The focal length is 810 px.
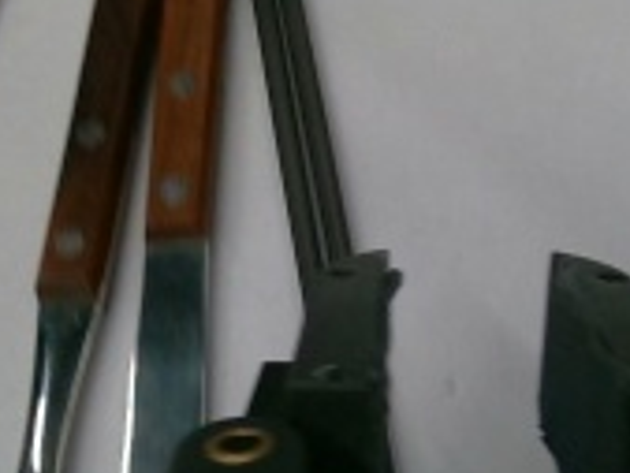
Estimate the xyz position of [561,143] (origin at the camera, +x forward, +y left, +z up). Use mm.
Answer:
(163, -51, 19)

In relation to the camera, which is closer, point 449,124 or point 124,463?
point 124,463

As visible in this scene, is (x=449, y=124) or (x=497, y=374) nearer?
(x=497, y=374)

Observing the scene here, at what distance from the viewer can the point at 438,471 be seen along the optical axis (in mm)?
137

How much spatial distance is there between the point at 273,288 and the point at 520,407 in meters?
0.053

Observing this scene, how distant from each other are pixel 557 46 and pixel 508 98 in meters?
0.018

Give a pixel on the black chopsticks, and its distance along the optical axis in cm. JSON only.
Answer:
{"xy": [300, 124], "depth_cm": 17.7}

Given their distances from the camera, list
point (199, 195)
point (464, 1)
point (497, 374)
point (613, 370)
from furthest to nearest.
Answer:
1. point (464, 1)
2. point (199, 195)
3. point (497, 374)
4. point (613, 370)

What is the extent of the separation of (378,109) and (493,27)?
3.3cm

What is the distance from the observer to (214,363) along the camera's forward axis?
15.6 cm

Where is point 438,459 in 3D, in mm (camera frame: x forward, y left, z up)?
(138, -21, -39)

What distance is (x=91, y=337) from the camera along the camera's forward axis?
0.531ft

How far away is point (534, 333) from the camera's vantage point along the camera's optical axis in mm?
145

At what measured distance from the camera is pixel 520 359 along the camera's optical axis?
143 millimetres

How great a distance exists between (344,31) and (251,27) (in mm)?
23

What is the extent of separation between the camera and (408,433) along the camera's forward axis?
14.1 centimetres

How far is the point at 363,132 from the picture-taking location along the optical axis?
0.574 ft

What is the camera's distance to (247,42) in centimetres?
19.6
